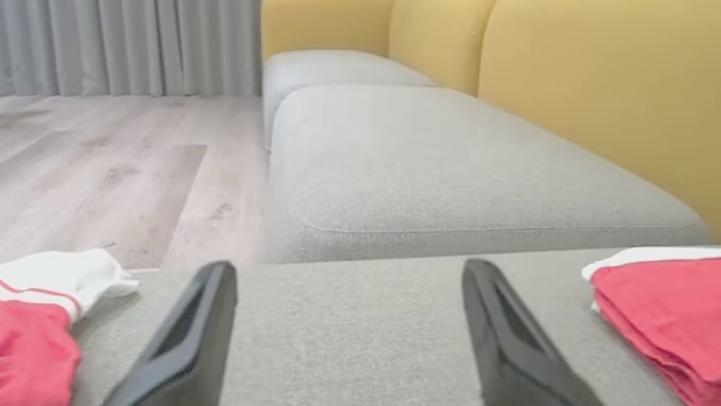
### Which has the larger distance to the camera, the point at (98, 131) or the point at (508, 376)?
the point at (98, 131)

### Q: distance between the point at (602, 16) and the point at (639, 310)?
92.5 centimeters

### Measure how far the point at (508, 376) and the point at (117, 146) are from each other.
249.8 centimeters

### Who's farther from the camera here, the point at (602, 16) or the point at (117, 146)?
the point at (117, 146)

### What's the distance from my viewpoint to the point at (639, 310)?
33.4 centimeters

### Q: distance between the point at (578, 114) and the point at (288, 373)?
102.8 centimeters

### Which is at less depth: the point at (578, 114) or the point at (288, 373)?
the point at (288, 373)

